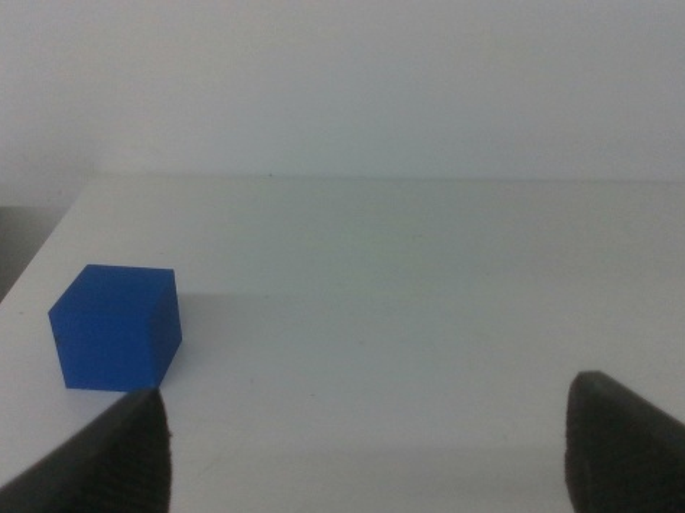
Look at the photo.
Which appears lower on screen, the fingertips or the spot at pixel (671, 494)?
In the image, the spot at pixel (671, 494) appears lower than the fingertips.
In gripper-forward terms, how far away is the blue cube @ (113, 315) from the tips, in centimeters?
I'd say 20.8 centimeters.
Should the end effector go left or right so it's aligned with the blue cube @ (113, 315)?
Left, judging by the image.
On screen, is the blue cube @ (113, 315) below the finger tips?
No.
